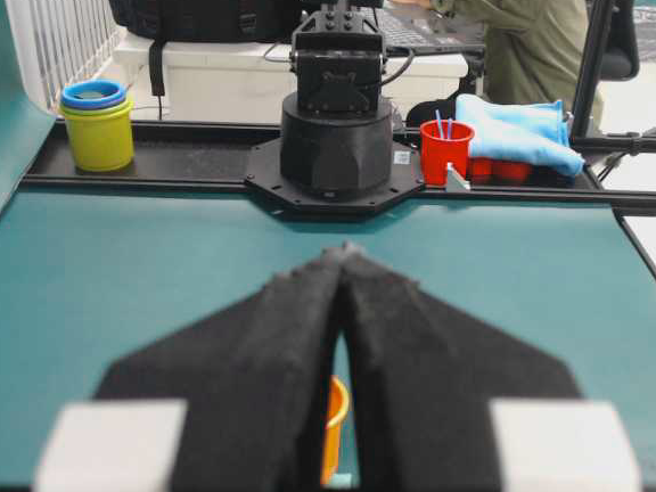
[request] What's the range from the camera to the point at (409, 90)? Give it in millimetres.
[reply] 1621 millimetres.
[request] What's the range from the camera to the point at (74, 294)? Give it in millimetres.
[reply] 646 millimetres.
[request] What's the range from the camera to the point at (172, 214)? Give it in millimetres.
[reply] 774 millimetres.
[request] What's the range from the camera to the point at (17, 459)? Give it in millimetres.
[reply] 483 millimetres.
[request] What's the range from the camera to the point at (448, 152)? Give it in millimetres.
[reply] 834 millimetres.
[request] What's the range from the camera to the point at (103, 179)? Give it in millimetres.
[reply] 822 millimetres.
